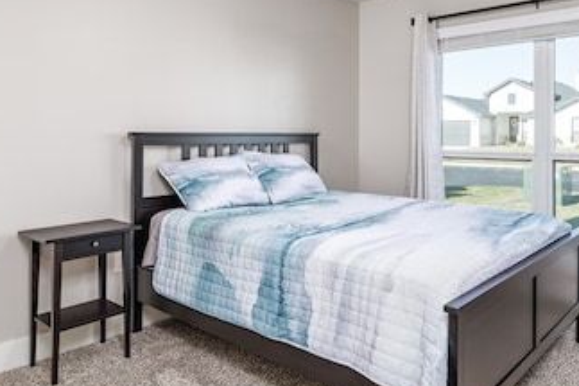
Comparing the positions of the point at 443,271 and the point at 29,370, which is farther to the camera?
the point at 29,370

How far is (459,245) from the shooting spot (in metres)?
2.15

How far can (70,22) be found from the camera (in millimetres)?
2926

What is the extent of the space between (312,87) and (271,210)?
170 cm

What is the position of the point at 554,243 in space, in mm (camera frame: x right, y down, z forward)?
(1406, 260, 2485)

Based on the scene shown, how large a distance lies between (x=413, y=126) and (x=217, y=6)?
1.92 m

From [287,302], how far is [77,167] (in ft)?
5.19

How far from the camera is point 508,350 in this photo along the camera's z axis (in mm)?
2074

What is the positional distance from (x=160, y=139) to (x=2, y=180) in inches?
34.6

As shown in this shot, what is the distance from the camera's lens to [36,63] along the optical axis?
9.31ft

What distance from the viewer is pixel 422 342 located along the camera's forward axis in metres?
1.80

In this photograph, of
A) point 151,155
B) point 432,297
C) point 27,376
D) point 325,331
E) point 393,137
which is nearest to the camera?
point 432,297

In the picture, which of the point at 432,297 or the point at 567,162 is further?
the point at 567,162

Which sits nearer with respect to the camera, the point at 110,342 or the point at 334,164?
the point at 110,342

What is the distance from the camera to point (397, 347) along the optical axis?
1882 millimetres

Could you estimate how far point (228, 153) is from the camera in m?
3.73

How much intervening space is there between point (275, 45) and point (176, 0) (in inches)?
37.2

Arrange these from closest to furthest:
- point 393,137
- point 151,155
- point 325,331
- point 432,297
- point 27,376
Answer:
point 432,297, point 325,331, point 27,376, point 151,155, point 393,137

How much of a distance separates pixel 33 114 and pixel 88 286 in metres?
1.06

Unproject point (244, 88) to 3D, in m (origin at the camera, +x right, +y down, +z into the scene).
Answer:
(-0.33, -0.84, 3.87)

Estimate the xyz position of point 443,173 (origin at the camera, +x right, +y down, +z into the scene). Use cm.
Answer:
(138, -18, 422)

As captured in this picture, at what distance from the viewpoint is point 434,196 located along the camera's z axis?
4132 mm

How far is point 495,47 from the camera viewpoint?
3866 millimetres
